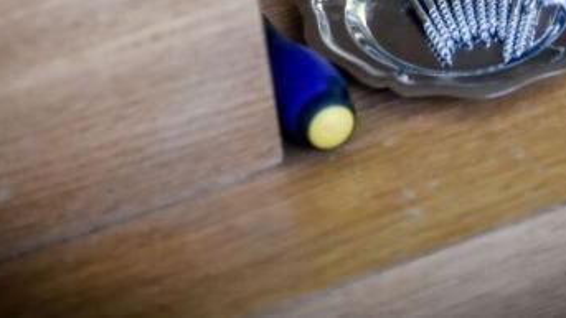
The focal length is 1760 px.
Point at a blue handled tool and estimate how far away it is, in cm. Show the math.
Location: (309, 94)
Opposite edges: (266, 18), (337, 145)
Size in the image = √((337 − 266)² + (145 − 18)²) = 145 px
True size ≈ 6.6 cm
Distance = focal length × true size ÷ size in the image = 1760 × 6.6 ÷ 145 = 80.1 cm
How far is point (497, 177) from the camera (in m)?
0.792
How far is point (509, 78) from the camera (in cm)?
82.9
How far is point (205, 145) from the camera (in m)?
0.776
